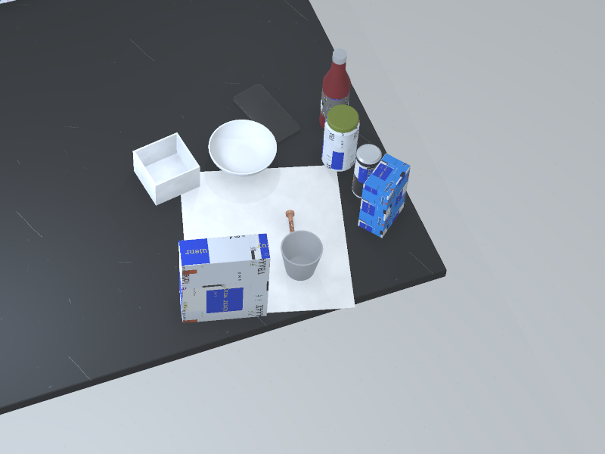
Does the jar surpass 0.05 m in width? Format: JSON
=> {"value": true}
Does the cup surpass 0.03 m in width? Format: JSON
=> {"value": true}
